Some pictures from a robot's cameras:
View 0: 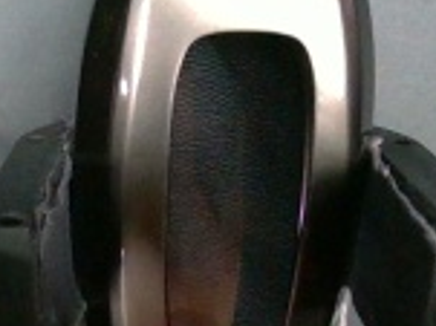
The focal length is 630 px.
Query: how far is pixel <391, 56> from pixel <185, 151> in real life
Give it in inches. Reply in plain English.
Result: approx 2.1 in
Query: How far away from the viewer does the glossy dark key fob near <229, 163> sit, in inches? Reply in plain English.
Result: The glossy dark key fob near <229, 163> sits about 3.2 in away.
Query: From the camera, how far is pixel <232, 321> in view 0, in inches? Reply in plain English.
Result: It's about 3.5 in away.
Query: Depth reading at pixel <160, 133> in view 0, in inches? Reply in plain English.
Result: Pixel <160, 133> in view 0 sits about 3.0 in away.
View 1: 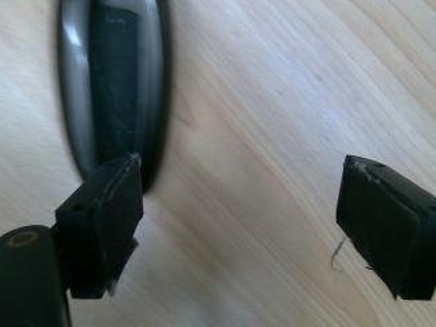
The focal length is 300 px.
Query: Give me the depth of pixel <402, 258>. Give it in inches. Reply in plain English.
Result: Its depth is about 2.8 in.
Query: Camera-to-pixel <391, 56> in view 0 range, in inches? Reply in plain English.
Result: Roughly 4.5 in from the viewpoint.
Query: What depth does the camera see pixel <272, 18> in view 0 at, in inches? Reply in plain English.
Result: Roughly 3.0 in from the viewpoint.
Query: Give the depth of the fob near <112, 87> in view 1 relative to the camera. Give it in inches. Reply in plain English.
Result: Looks like 4.6 in.
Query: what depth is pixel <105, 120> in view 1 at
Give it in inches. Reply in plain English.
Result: 4.6 in or so.
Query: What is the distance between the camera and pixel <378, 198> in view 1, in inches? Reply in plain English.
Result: Around 3.1 in.
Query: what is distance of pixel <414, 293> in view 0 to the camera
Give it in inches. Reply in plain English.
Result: About 3.1 in from the camera.
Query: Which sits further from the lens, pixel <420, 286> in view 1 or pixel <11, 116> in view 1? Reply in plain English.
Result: Pixel <11, 116> in view 1 is more distant.
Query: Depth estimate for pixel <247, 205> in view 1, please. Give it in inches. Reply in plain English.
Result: It's roughly 5.4 in from the lens.
